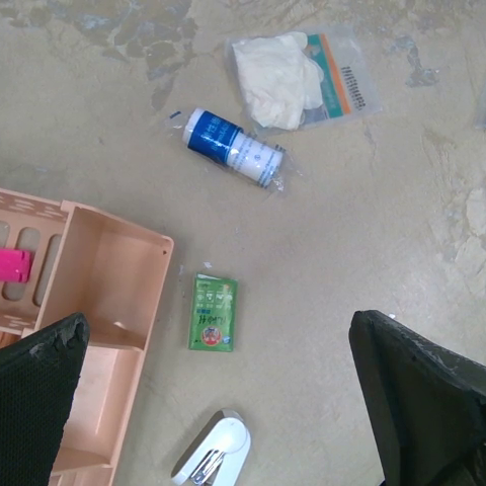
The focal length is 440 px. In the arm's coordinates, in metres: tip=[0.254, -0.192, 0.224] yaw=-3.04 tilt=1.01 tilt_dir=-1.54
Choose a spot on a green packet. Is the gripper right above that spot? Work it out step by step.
Green packet: pixel (213, 313)
Spot straight below the gripper: (210, 323)
Offset right in the image ≈ 0.001 m
Offset up in the image ≈ 0.008 m
Image right, in the arm's axes = (cos(yaw), sin(yaw)) = (cos(-3.04), sin(-3.04)) = (-0.995, -0.101)
Image up, in the arm's axes = (-sin(yaw), cos(yaw)) = (0.101, -0.995)
Move = offset right × image right + offset up × image up = 0.001 × (-0.995, -0.101) + 0.008 × (0.101, -0.995) = (0.000, -0.008) m
New position = tip + move = (0.254, -0.192) + (0.000, -0.008) = (0.254, -0.200) m
Distance to move = √(0.000² + (-0.008)²) = 0.008 m
Lined up (within 0.02 m)? 0.008 < 0.02, so yes
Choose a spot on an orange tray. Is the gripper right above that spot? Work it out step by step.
Orange tray: pixel (102, 258)
Spot straight below the gripper: (210, 323)
Offset right in the image ≈ -0.087 m
Offset up in the image ≈ 0.050 m
Image right, in the arm's axes = (cos(yaw), sin(yaw)) = (cos(-3.04), sin(-3.04)) = (-0.995, -0.101)
Image up, in the arm's axes = (-sin(yaw), cos(yaw)) = (0.101, -0.995)
Move = offset right × image right + offset up × image up = -0.087 × (-0.995, -0.101) + 0.050 × (0.101, -0.995) = (0.092, -0.041) m
New position = tip + move = (0.254, -0.192) + (0.092, -0.041) = (0.346, -0.233) m
Distance to move = √(0.092² + (-0.041)²) = 0.101 m
Lined up (within 0.02 m)? 0.101 ≥ 0.02, so no
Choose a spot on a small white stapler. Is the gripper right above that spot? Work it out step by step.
Small white stapler: pixel (210, 465)
Spot straight below the gripper: (210, 323)
Offset right in the image ≈ 0.001 m
Offset up in the image ≈ -0.103 m
Image right, in the arm's axes = (cos(yaw), sin(yaw)) = (cos(-3.04), sin(-3.04)) = (-0.995, -0.101)
Image up, in the arm's axes = (-sin(yaw), cos(yaw)) = (0.101, -0.995)
Move = offset right × image right + offset up × image up = 0.001 × (-0.995, -0.101) + (-0.103) × (0.101, -0.995) = (-0.011, 0.102) m
New position = tip + move = (0.254, -0.192) + (-0.011, 0.102) = (0.243, -0.090) m
Distance to move = √((-0.011)² + 0.102²) = 0.103 m
Lined up (within 0.02 m)? 0.103 ≥ 0.02, so no
